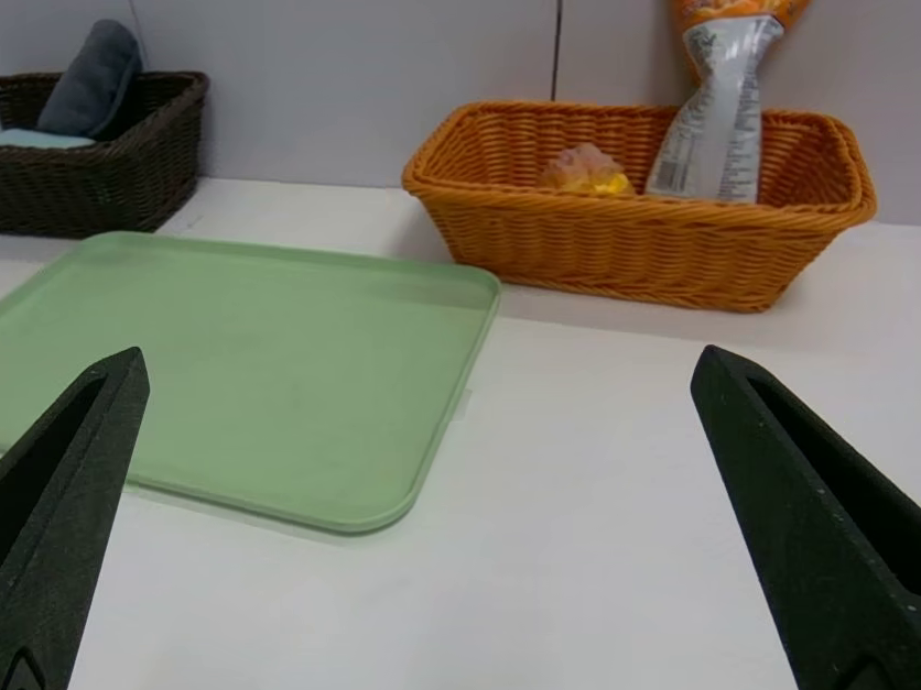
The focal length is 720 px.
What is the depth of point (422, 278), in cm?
55.7
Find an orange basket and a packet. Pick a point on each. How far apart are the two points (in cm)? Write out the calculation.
Orange basket: pixel (700, 254), depth ≈ 45.3 cm
Packet: pixel (710, 155), depth ≈ 49.8 cm
Offset in the image plane ≈ 8.4 cm
Depth offset = 49.8 - 45.3 = 4.5 cm
Straight-line distance = sqrt(offset in the image plane^2 + depth offset^2) = sqrt(8.4^2 + 4.5^2) = 9.5 cm
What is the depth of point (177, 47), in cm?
69.4
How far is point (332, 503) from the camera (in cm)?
38.4
